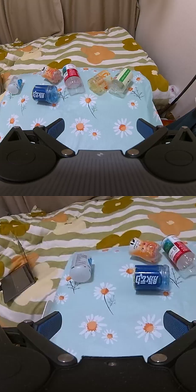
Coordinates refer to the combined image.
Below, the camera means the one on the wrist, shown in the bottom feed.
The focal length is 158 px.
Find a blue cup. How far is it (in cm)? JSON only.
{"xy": [152, 279], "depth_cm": 35.5}
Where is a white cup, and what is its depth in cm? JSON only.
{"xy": [81, 267], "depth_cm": 42.1}
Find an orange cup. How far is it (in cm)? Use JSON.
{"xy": [145, 249], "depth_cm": 43.0}
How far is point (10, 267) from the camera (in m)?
0.88
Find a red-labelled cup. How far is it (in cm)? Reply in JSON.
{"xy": [180, 256], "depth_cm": 38.4}
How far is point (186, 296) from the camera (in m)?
0.36
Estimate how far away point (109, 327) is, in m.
0.35
